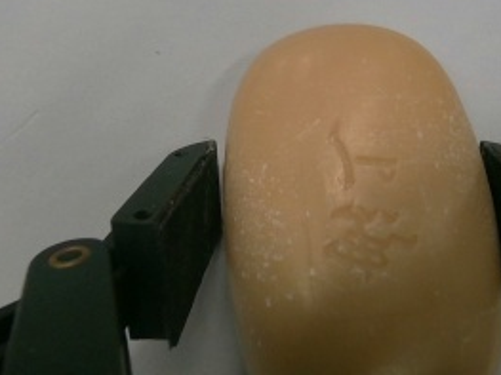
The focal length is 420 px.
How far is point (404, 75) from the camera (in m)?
0.081
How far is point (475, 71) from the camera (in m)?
0.120
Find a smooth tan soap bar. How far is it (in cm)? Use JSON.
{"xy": [362, 246], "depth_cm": 6.7}
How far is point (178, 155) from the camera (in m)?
0.088
